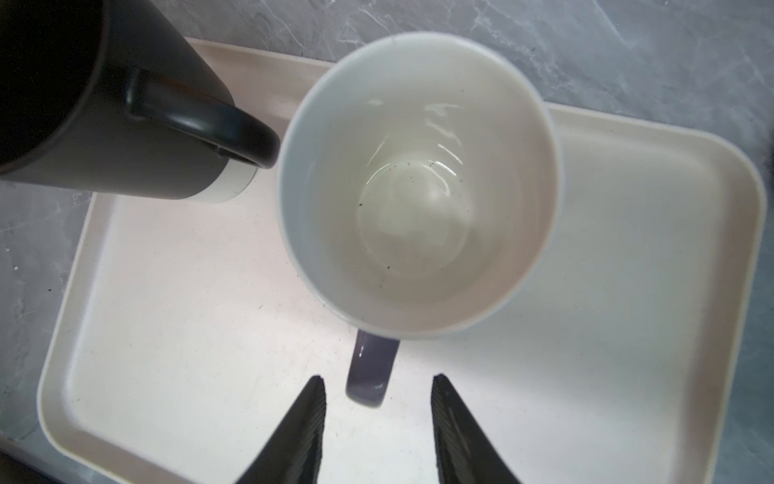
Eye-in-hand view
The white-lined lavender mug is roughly 3.4 inches across.
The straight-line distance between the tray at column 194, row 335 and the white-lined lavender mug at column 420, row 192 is 6.8 inches.
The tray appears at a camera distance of 7.2 inches.
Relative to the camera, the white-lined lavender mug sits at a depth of 6.6 inches.
